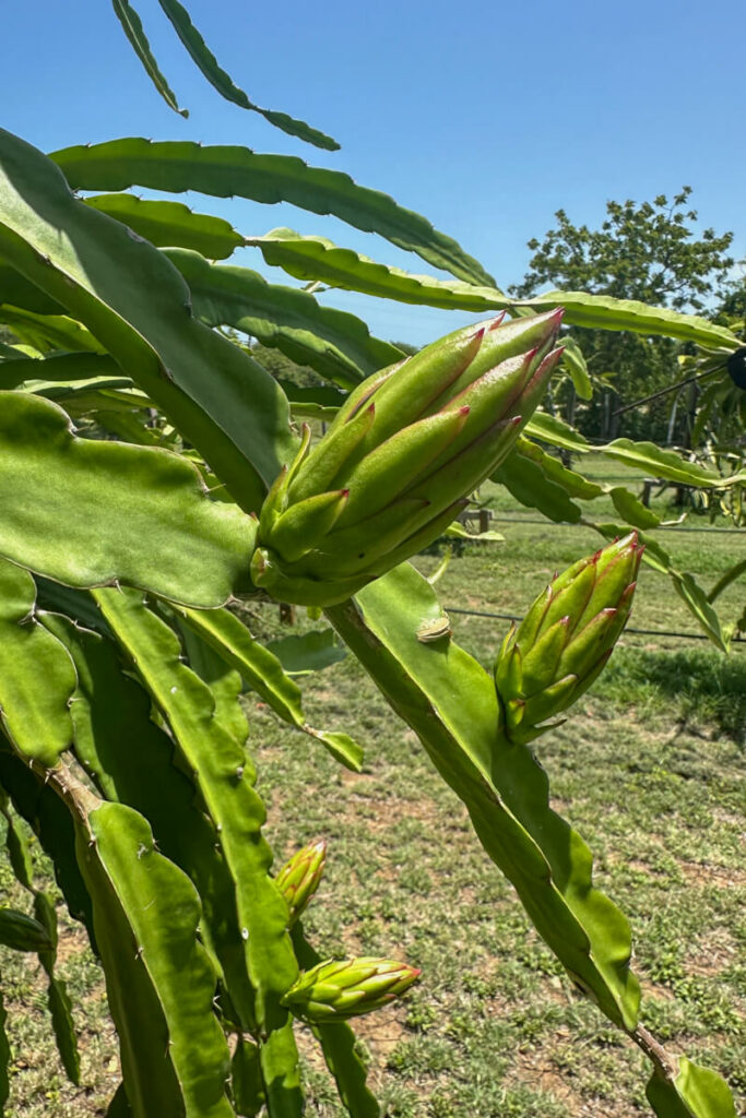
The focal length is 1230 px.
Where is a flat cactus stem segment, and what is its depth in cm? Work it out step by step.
Location: (495, 784)
Endpoints: (370, 586), (636, 1022)
Apparent size = sqrt((636 - 370)**2 + (1022 - 586)**2) = 511 px
Real size ~ 20.9 cm
Distance = focal length * real size / apparent size = 1230 * 20.9 / 511 = 50.3 cm
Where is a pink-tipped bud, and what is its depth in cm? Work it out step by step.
Location: (566, 638)
Endpoints: (506, 732), (636, 532)
Apparent size = sqrt((636 - 506)**2 + (732 - 532)**2) = 239 px
Real size ~ 9.6 cm
Distance = focal length * real size / apparent size = 1230 * 9.6 / 239 = 49.4 cm
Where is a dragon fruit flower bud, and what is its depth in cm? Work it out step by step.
Location: (402, 459)
Endpoints: (263, 589), (560, 311)
Apparent size = sqrt((560 - 263)**2 + (589 - 311)**2) = 407 px
Real size ~ 13.4 cm
Distance = focal length * real size / apparent size = 1230 * 13.4 / 407 = 40.5 cm
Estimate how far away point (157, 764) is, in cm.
63.8
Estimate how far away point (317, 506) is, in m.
0.399
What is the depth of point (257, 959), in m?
0.617
